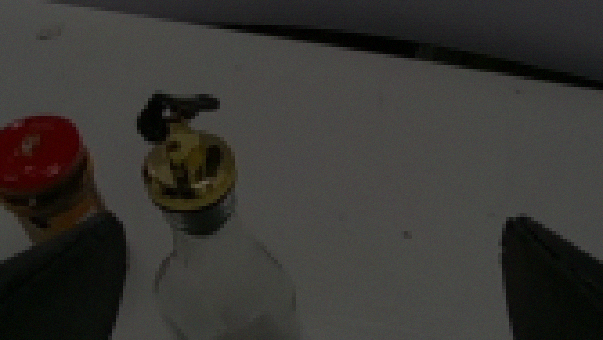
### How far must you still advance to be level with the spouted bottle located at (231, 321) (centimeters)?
5.9

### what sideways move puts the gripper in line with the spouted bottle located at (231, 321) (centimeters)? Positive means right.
-4.4

